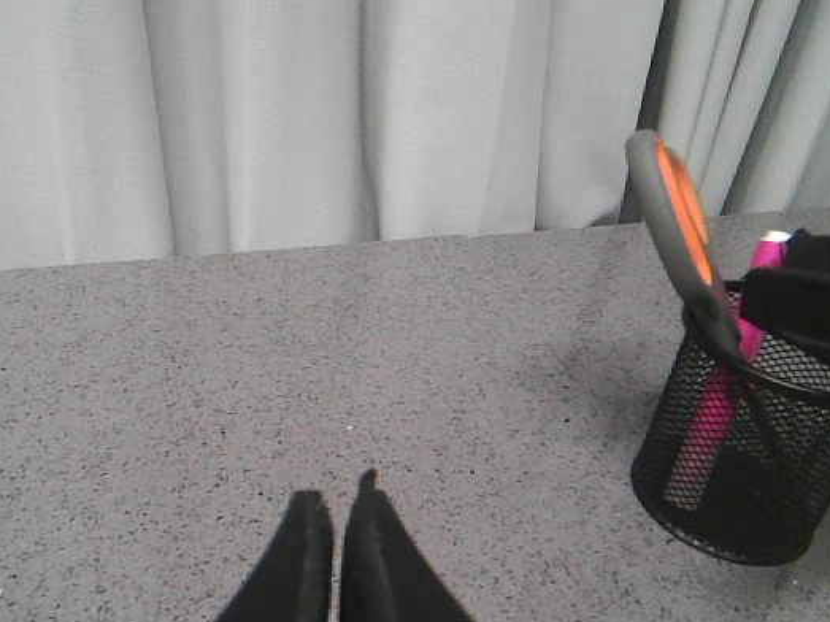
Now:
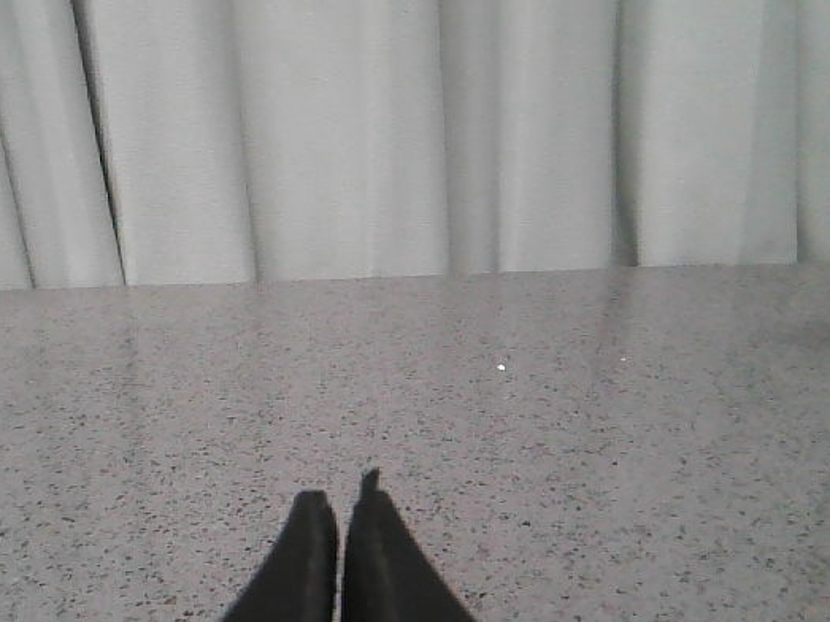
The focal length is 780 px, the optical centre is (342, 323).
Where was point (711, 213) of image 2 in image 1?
[455, 191]
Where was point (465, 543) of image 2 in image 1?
out of view
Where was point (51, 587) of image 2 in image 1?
out of view
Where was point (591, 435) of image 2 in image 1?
hidden
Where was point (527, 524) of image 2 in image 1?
out of view
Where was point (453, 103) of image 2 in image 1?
[162, 54]
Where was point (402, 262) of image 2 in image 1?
[109, 251]
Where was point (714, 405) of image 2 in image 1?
[437, 517]
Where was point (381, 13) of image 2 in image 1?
out of view
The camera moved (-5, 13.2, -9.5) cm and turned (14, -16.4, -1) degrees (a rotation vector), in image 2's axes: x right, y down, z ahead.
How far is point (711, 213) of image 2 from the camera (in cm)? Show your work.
Same point in image 1: (455, 191)
Lens distortion: small
Without the rotation = (455, 191) rotated by (-14, 16.4, 1) degrees = (699, 385)
Shift in y = 385 - 213 = 172 px
Pixels from centre = 385 - 323 = 62 px
Depth = (focal length * move down - pixels from centre * move ahead) / shift = (780 * 13.2 - 62 * (-9.5)) / 172 = (10296 - (-589)) / 172 = 10885 / 172 = 63.3 cm
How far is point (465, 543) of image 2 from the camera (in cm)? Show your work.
Same point in image 1: out of view, so can't triangulate
Depth by eye: about 29.4 cm
